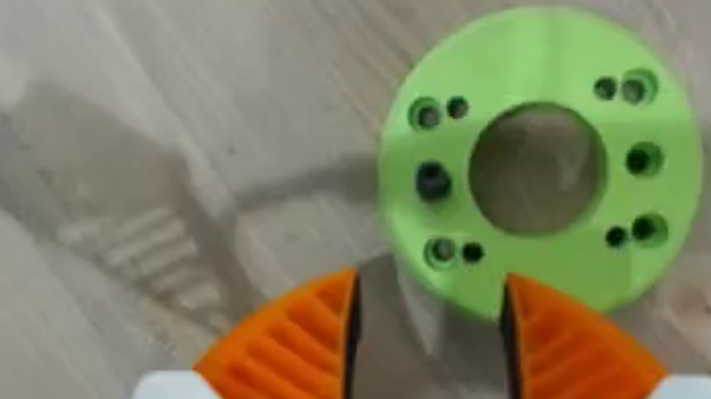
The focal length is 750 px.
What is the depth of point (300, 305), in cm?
15.5
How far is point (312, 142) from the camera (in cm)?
22.5
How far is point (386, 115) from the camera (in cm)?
22.1
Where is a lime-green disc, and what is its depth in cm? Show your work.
Position in the image: (535, 54)
Edges: (380, 173), (699, 149)
Size in the image = √((699 − 380)² + (173 − 149)²) = 320 px
Actual size ≈ 8.5 cm
Distance = focal length × actual size ÷ size in the image = 750 × 8.5 ÷ 320 = 19.9 cm
